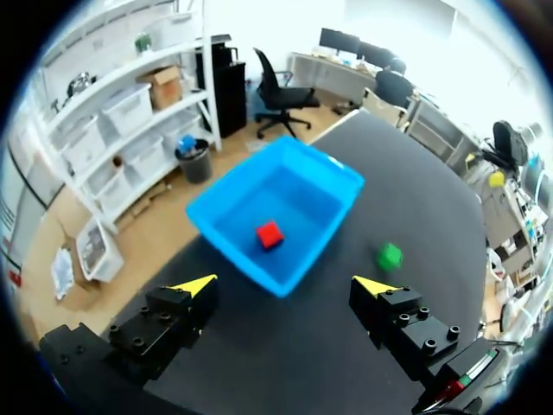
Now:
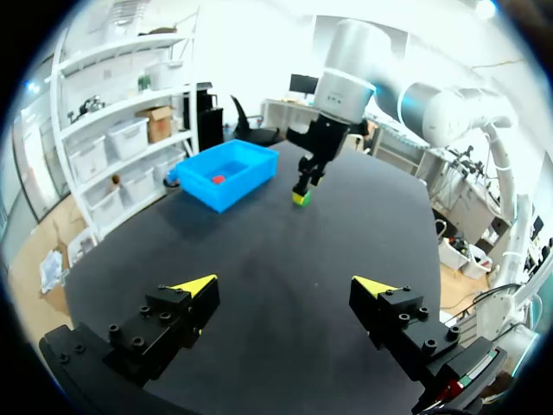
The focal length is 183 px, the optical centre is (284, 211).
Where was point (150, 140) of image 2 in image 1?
[156, 108]
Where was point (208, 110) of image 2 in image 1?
[227, 65]
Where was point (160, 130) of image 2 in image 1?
[167, 94]
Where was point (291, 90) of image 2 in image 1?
[321, 44]
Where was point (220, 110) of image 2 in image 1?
[242, 64]
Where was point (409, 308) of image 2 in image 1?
on the gripper
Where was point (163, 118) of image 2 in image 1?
[170, 80]
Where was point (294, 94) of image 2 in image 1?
[324, 49]
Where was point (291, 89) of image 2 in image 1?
[321, 44]
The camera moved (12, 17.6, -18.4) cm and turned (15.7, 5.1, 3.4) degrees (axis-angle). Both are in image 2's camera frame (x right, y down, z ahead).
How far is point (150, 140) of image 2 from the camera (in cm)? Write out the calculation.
Match in image 1: (156, 108)
Lens distortion: too large to triangulate
Depth ≈ 105.2 cm
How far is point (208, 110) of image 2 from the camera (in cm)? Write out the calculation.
Match in image 1: (227, 65)
Lens distortion: too large to triangulate
Depth ≈ 149.7 cm
